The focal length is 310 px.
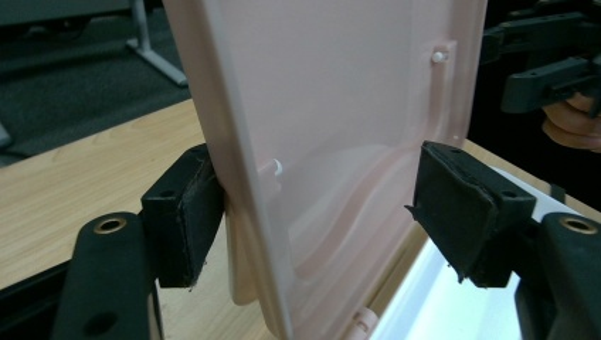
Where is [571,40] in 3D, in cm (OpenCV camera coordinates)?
(19.3, -9.2, 21.7)

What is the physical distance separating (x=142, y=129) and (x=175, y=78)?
129.3 cm

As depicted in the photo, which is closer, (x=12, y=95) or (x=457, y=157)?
(x=457, y=157)

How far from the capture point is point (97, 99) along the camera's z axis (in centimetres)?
136.1

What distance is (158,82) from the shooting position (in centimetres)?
151.4

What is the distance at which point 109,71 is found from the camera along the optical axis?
1509 millimetres

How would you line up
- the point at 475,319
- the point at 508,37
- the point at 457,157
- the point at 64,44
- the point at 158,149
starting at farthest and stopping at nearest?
the point at 64,44 → the point at 158,149 → the point at 475,319 → the point at 508,37 → the point at 457,157

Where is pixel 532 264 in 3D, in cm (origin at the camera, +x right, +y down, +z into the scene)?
(4.9, 2.0, 6.4)

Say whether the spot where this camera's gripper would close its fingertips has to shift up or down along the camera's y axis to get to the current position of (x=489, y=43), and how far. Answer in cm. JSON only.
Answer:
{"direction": "up", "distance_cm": 8.9}

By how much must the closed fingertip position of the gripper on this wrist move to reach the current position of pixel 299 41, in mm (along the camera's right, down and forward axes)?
(-5, -42, 4)

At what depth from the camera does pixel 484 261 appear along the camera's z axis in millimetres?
71

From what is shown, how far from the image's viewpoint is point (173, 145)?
0.373m

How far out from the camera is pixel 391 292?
27.6 centimetres

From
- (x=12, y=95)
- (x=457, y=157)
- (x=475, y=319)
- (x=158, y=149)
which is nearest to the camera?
(x=457, y=157)

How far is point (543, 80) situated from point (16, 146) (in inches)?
59.81

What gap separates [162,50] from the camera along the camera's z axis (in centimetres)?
169.7

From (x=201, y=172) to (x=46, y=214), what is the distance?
0.293 meters

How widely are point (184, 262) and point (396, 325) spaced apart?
0.241 metres

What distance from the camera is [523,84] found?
177mm

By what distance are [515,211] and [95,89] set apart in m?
1.708

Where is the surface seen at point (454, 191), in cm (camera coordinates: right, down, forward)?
(4.0, 0.6, 8.0)

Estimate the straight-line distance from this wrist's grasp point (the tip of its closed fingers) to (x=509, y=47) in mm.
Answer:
211

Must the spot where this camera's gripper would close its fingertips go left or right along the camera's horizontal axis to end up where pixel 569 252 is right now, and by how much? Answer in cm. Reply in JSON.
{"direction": "right", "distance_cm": 4.4}

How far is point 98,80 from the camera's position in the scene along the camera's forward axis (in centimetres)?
145.1

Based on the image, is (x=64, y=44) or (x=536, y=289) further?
(x=64, y=44)

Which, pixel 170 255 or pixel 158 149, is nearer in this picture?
pixel 170 255

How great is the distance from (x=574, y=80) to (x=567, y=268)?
18.7cm
